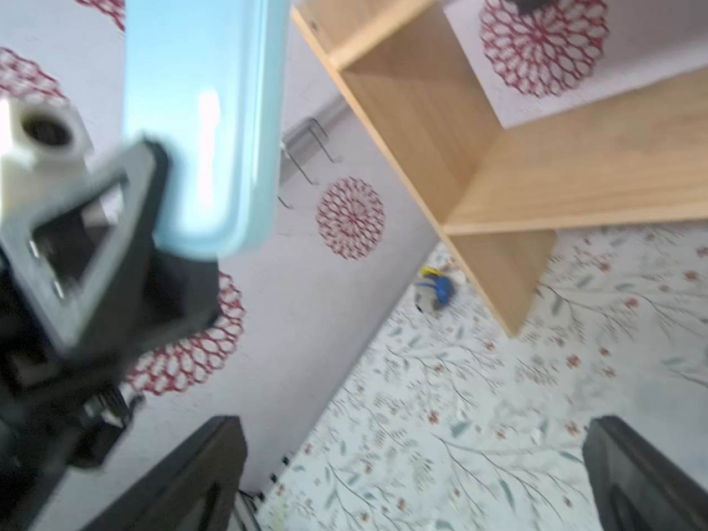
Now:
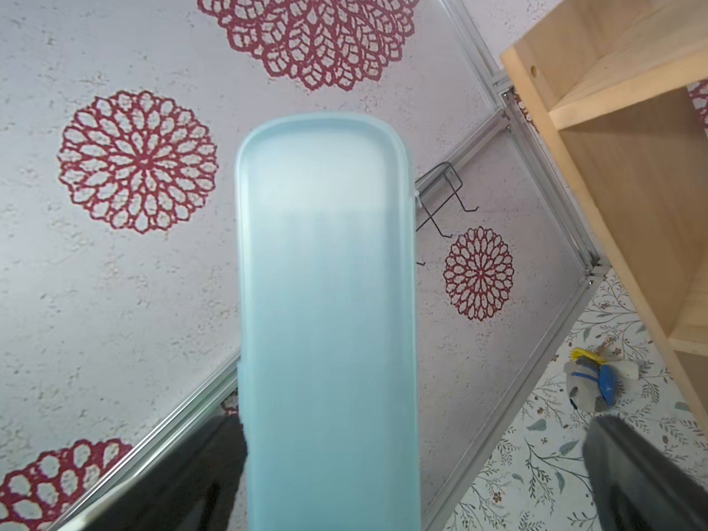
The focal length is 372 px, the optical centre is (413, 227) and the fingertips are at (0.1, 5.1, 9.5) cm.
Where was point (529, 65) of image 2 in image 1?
[310, 21]
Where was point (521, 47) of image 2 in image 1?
[302, 7]
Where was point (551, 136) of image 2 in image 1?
[335, 76]
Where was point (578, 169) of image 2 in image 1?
[359, 103]
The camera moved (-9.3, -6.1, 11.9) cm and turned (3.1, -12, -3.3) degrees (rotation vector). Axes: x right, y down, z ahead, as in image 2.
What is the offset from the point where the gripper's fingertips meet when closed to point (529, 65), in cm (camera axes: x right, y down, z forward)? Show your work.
Same point in image 1: (310, 21)
Lens distortion: small
Without the rotation = (310, 21) rotated by (-3.1, 12, 3.3) degrees = (403, 49)
Disparity in x = 403 - 529 = -126 px
Pixels from centre = 403 - 413 = -10 px
Depth = (focal length × move right - pixels from centre × move ahead) / disparity = (372 × (-9.3) - (-10) × 11.9) / (-126) = (-3459.6 - (-119)) / (-126) = -3340.6 / (-126) = 26.5 cm
Right of the camera ≈ 8.2 cm
Down from the camera ≈ -10.8 cm
From the fingertips = (right, down, depth) - fingertips = (8.2, -10.8, 26.5) - (0.1, 5.1, 9.5) = (8.1, -15.9, 17.0) cm
Between the fingers? no
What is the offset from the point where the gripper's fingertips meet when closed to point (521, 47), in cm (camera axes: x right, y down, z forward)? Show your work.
Same point in image 1: (302, 7)
Lens distortion: small
Without the rotation = (302, 7) rotated by (-3.1, 12, 3.3) degrees = (396, 37)
Disparity in x = 396 - 521 = -125 px
Pixels from centre = 396 - 413 = -17 px
Depth = (focal length × move right - pixels from centre × move ahead) / disparity = (372 × (-9.3) - (-17) × 11.9) / (-125) = (-3459.6 - (-202.3)) / (-125) = -3257.3 / (-125) = 26.1 cm
Right of the camera ≈ 7.5 cm
Down from the camera ≈ -11.8 cm
From the fingertips = (right, down, depth) - fingertips = (7.5, -11.8, 26.1) - (0.1, 5.1, 9.5) = (7.4, -16.9, 16.6) cm
Between the fingers? no
